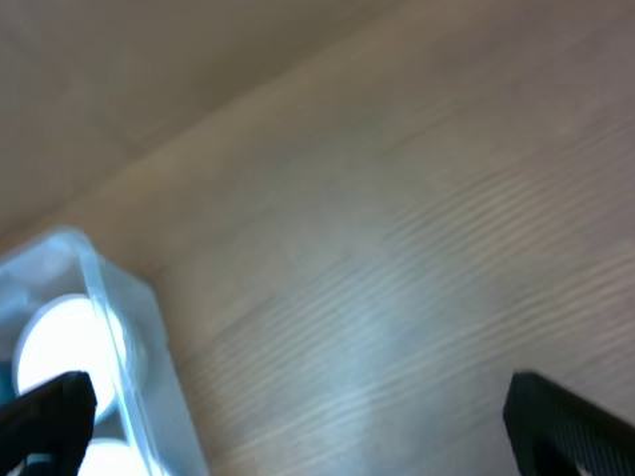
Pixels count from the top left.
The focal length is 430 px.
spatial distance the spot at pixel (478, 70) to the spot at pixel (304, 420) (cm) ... 41.6
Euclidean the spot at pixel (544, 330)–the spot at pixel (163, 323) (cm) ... 38.0
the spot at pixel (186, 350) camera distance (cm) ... 45.5
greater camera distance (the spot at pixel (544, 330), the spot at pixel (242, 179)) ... spot at pixel (242, 179)
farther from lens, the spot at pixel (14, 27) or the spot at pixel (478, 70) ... spot at pixel (478, 70)
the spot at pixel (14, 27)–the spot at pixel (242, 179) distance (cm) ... 25.6
